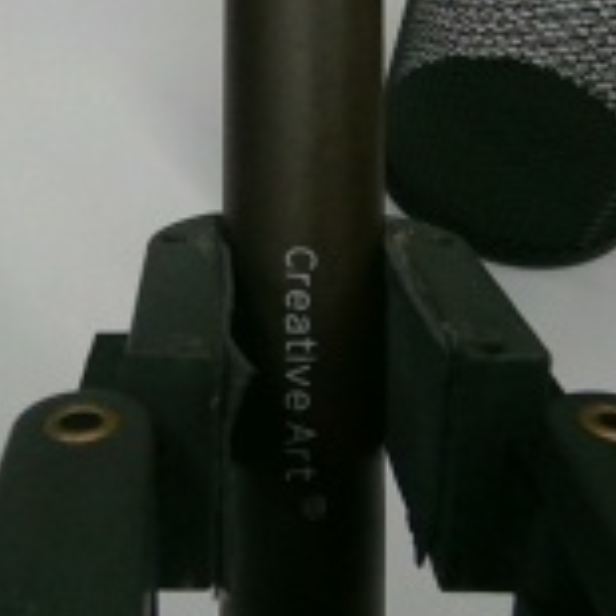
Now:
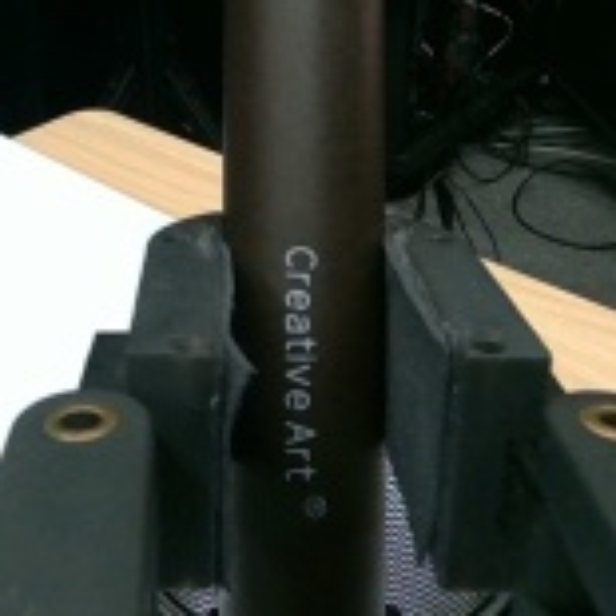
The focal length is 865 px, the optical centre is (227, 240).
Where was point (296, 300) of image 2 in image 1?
moved
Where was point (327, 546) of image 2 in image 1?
on the gripper
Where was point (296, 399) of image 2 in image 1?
moved
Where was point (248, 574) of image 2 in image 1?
on the gripper
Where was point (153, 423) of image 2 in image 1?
on the gripper
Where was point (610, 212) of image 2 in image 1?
out of view
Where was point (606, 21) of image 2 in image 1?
out of view
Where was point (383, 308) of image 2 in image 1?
on the gripper
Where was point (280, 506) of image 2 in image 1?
on the gripper
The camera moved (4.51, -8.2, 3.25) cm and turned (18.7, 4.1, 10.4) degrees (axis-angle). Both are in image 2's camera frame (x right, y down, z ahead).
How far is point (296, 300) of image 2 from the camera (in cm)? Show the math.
Same point in image 1: it moved, so can't triangulate
Depth ≈ 8.4 cm
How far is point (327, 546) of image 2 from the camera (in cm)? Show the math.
Same point in image 1: it moves with the camera, so can't triangulate
Depth ≈ 8.4 cm
